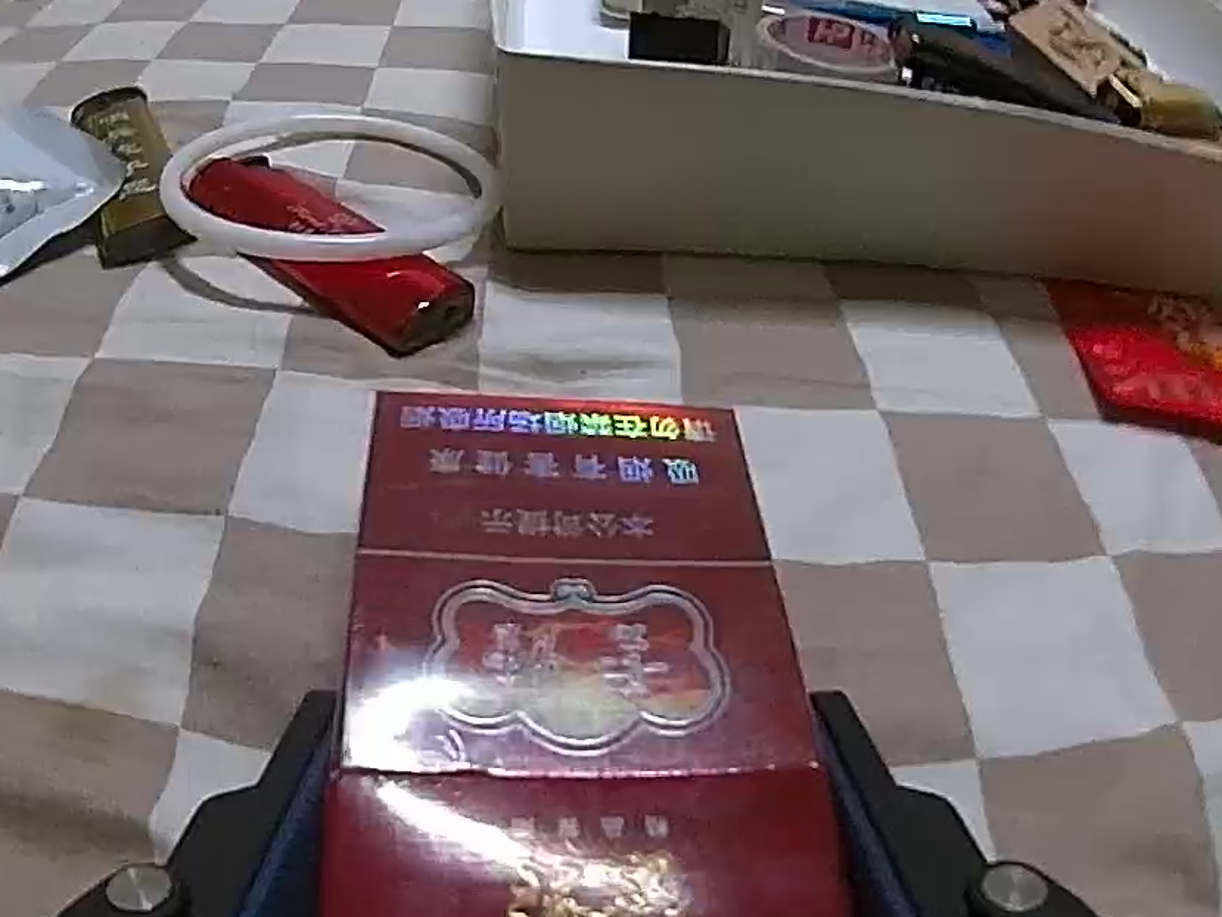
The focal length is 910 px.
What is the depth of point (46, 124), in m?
0.20
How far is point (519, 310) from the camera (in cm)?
18.6
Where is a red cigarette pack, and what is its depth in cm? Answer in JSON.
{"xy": [580, 792], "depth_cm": 9.3}
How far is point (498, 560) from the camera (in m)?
0.11
